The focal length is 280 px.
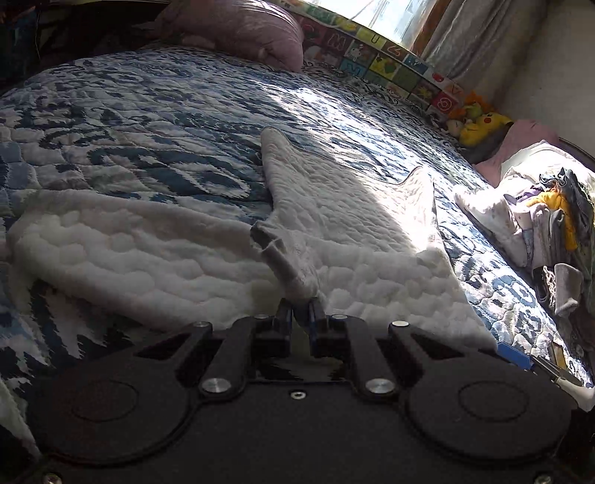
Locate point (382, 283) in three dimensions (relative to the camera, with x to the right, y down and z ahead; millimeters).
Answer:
(65, 33, 208)

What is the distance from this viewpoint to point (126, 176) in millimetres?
231

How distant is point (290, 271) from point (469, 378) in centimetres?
10.2

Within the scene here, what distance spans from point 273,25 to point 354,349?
1.303 m

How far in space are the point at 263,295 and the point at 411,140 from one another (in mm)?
1022

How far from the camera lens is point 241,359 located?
71 millimetres

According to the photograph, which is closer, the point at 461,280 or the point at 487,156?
the point at 461,280

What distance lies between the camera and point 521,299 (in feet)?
1.344

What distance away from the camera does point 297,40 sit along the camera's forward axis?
1.053 metres

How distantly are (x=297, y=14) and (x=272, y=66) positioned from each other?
0.673 m

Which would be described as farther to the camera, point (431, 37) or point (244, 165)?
point (431, 37)

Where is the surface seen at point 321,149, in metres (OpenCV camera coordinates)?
(0.040, -0.161, 0.472)

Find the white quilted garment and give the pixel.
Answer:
(334,209)

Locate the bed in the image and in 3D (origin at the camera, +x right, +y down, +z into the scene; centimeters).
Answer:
(149, 111), at (-22.9, -19.7, 34.8)

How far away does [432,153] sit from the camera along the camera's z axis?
1005 mm

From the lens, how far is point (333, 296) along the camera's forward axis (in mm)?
187

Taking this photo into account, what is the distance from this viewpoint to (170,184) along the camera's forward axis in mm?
248

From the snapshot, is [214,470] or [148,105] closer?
[214,470]

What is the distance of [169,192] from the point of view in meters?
0.241
